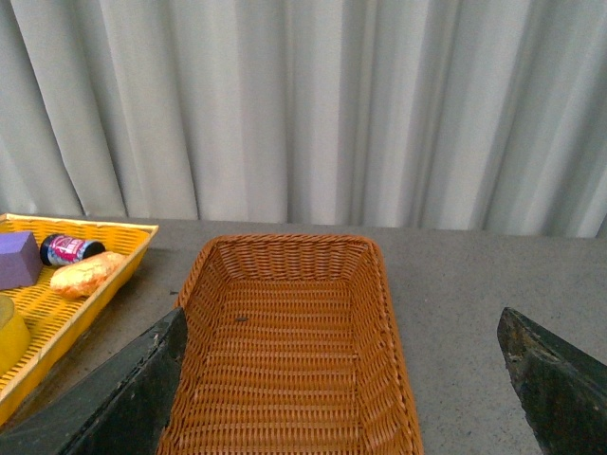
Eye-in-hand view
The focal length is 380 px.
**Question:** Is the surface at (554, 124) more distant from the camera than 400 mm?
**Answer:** Yes

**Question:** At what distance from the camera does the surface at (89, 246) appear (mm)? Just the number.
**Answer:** 559

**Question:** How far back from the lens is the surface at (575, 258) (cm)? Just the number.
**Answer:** 62.8

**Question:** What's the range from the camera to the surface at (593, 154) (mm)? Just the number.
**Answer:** 634

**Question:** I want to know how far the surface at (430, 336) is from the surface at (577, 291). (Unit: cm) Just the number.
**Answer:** 26.1

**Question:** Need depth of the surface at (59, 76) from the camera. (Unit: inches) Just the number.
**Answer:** 23.2

